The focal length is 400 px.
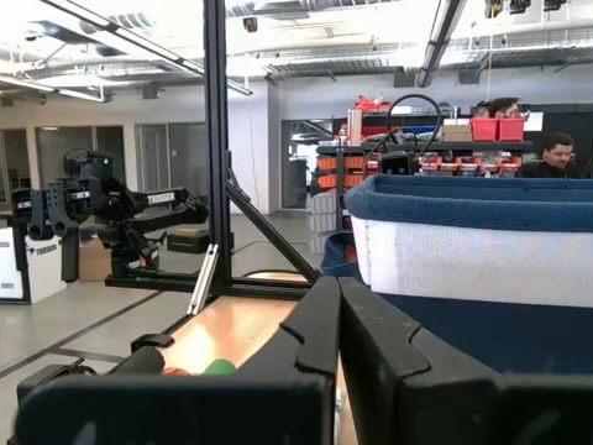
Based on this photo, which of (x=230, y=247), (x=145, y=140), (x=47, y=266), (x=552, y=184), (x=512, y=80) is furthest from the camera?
(x=145, y=140)

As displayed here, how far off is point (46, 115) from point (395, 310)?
6081 millimetres

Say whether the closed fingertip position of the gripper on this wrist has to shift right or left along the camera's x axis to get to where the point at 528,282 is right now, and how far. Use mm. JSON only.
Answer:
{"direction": "right", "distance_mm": 73}

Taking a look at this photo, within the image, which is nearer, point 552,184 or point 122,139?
point 552,184

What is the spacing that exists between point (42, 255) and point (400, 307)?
358.1cm

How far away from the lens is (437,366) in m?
0.060

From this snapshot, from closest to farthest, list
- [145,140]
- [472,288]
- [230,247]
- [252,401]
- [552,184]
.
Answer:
[252,401]
[472,288]
[552,184]
[230,247]
[145,140]

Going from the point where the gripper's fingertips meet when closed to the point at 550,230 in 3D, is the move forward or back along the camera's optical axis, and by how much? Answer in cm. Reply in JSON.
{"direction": "forward", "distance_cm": 2.7}

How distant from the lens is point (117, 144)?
5095mm

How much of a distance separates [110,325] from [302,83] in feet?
11.163

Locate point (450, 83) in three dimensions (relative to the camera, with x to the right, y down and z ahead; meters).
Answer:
(1.669, -1.507, 4.324)

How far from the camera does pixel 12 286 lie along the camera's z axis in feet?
9.851

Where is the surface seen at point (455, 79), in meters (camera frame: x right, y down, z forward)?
(1.719, -1.545, 4.315)

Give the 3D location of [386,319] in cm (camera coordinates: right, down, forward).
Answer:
(1.7, 1.9, 7.7)

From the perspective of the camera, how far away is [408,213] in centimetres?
15.0

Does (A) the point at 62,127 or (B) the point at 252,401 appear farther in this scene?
(A) the point at 62,127

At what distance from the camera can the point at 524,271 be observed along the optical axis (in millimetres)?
142

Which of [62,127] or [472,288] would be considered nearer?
[472,288]

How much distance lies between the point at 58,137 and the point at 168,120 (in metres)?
1.455

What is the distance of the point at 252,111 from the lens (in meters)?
4.790

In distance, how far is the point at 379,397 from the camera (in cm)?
6.8

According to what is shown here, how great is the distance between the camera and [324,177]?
2804 mm

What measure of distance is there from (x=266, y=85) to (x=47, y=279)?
10.080 feet

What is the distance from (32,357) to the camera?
2.317 m

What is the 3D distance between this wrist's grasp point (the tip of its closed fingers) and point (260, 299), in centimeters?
69.9

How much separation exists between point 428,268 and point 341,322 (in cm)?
7.6

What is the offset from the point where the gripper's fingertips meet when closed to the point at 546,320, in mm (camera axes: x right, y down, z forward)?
(81, 17, 36)
